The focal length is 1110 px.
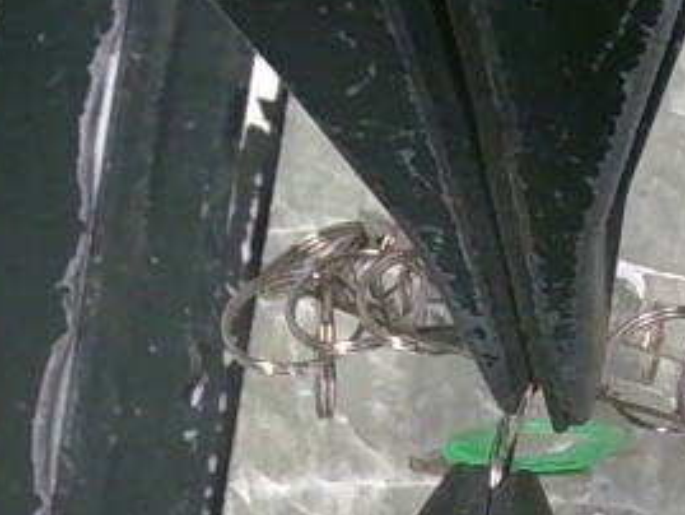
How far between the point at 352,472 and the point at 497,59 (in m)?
0.310

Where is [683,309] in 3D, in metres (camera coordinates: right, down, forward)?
(0.107, 0.016, 0.336)

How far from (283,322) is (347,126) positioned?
0.298 m

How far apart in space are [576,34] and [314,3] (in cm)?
2.0

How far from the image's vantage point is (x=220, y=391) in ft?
1.324

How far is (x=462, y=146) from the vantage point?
3.88 inches

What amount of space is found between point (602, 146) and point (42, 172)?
361 mm

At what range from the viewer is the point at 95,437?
419 millimetres

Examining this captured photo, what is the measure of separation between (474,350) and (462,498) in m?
0.017

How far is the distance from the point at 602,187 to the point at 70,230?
0.348 m

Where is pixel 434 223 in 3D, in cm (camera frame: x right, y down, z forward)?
(0.9, -0.3, 10.7)

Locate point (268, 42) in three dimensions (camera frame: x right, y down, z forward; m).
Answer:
(-0.005, -0.017, 0.091)

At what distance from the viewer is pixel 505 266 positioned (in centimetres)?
11.2

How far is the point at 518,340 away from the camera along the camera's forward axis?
0.124 meters

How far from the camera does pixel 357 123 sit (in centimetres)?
9.8

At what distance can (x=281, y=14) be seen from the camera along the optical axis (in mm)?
88

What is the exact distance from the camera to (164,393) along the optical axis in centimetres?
41.1

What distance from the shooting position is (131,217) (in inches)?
16.38
